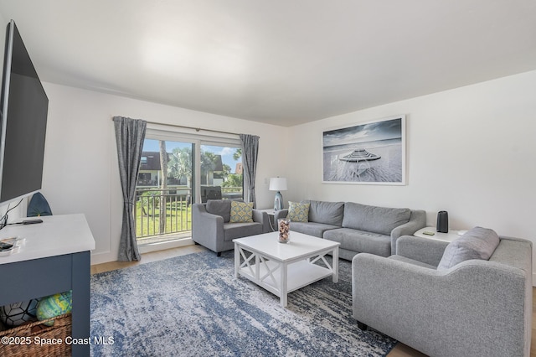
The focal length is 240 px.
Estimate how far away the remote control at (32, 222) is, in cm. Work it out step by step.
Edge pixels: (22, 222), (43, 220)
True size across the line of sight ≈ 15.4 cm
Size in pixels = √((43 − 22)² + (222 − 220)²) = 21 px
Depth = focal length × true size ÷ size in pixels = 240 × 15.4 ÷ 21 = 176.0 cm
